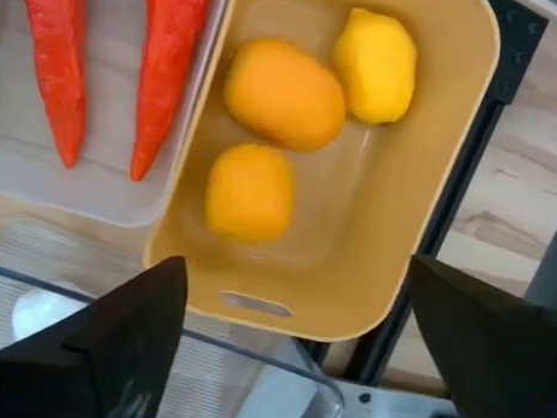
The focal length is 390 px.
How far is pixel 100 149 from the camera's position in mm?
248

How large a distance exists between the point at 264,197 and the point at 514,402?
0.16 m

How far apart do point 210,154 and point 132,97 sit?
61mm

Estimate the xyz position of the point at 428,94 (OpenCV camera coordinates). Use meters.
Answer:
(0.092, -0.070, 0.244)

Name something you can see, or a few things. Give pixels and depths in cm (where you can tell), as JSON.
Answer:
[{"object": "yellow lemon", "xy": [377, 65], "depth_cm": 23.1}, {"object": "orange-yellow bin", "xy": [451, 169]}]

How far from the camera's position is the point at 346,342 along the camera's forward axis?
0.33 m

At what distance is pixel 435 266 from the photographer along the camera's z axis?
9.8 centimetres

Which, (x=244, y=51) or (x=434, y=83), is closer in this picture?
(x=244, y=51)

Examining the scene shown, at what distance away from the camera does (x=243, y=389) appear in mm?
316

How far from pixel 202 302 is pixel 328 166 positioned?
0.428ft

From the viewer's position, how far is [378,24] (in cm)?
22.9

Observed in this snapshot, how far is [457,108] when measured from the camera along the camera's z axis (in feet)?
0.73

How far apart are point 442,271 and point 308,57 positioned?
162 millimetres

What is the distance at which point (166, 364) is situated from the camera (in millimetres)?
89

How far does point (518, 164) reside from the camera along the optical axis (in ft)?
1.08

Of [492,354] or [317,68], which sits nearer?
[492,354]

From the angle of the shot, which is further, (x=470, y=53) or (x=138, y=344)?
(x=470, y=53)

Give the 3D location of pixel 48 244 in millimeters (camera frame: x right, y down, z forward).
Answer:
(-153, 24, 255)
